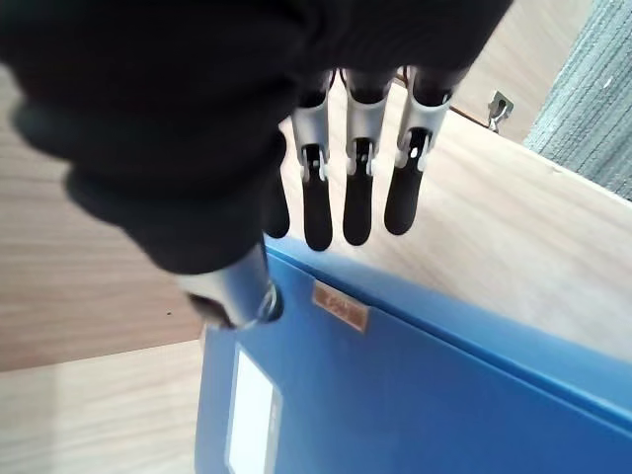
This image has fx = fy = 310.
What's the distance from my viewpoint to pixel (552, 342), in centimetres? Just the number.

11.5

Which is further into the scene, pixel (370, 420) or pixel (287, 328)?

pixel (287, 328)

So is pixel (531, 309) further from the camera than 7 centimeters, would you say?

yes

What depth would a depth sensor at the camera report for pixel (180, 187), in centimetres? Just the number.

6.9

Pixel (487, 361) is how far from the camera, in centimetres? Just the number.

9.4

